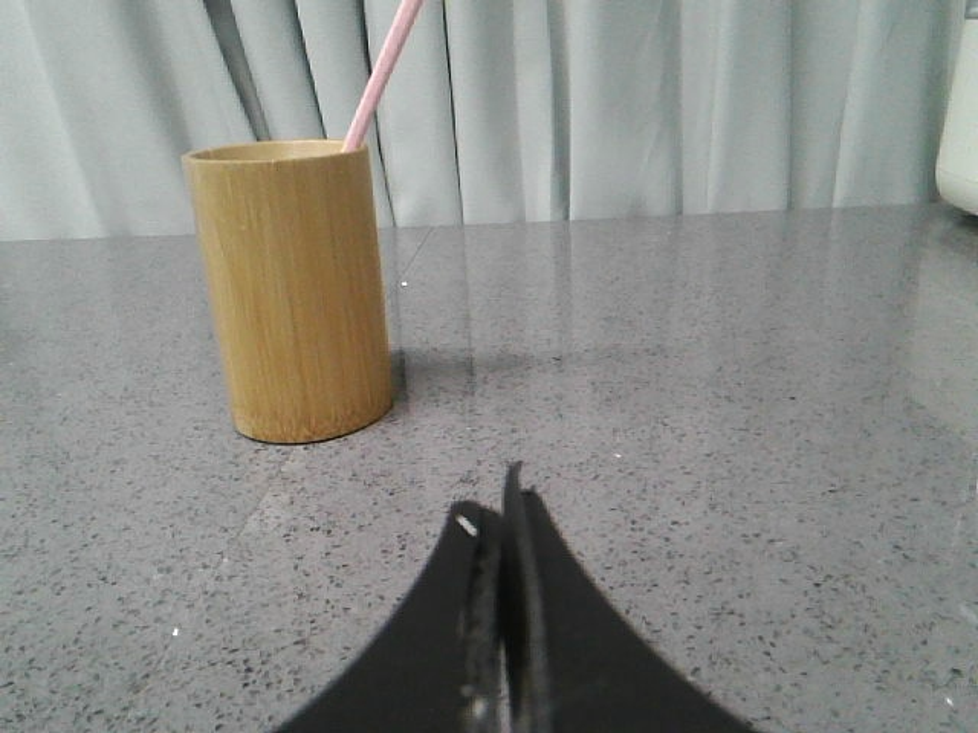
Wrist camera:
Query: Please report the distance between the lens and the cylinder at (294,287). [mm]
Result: 327 mm.
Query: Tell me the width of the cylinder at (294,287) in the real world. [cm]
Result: 7.7 cm.
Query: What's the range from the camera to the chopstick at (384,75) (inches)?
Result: 12.9 in.
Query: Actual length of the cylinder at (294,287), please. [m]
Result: 0.149 m.
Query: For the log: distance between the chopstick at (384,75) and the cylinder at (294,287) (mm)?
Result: 100 mm.
